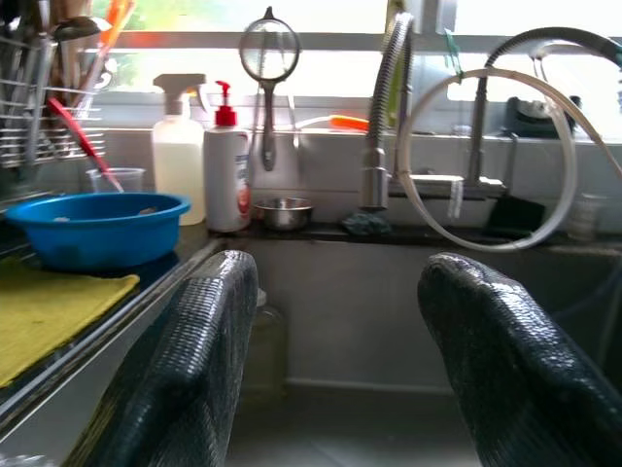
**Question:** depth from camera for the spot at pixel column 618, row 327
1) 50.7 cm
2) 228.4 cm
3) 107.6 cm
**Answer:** 1

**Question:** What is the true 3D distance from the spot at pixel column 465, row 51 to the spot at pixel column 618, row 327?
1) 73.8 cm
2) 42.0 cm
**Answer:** 2

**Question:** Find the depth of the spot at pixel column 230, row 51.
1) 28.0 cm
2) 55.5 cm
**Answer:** 2

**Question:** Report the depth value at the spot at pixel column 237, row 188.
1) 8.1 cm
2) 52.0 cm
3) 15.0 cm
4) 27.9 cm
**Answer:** 2

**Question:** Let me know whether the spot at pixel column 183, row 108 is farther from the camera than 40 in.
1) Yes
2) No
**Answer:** 2

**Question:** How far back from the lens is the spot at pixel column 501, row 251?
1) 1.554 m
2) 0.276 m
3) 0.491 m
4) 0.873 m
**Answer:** 3

